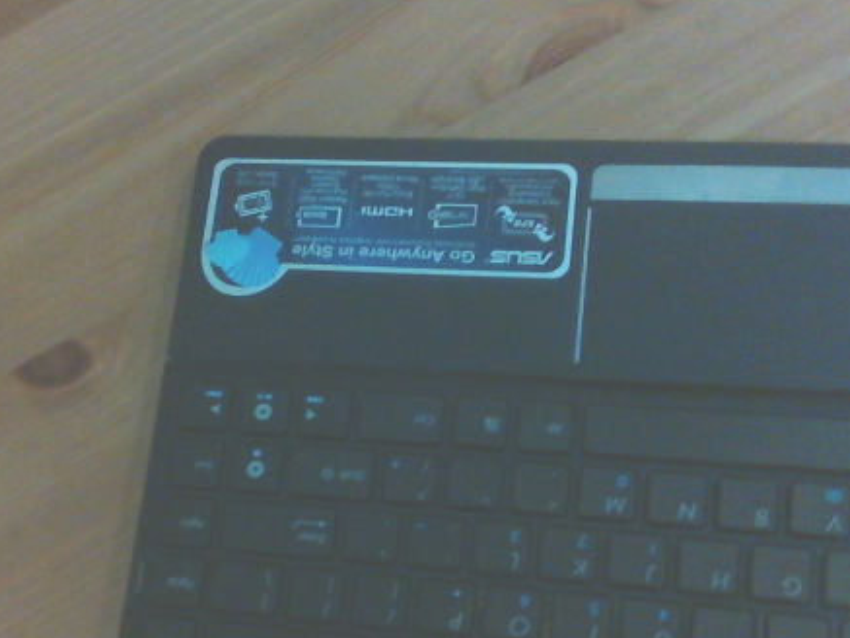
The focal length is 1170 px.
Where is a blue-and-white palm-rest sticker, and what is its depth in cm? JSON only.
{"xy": [386, 220], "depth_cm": 34.7}
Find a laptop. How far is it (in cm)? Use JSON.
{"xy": [549, 576], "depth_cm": 31.6}
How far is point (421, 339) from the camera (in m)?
0.337
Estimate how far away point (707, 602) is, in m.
0.307
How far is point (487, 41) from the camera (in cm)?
36.5
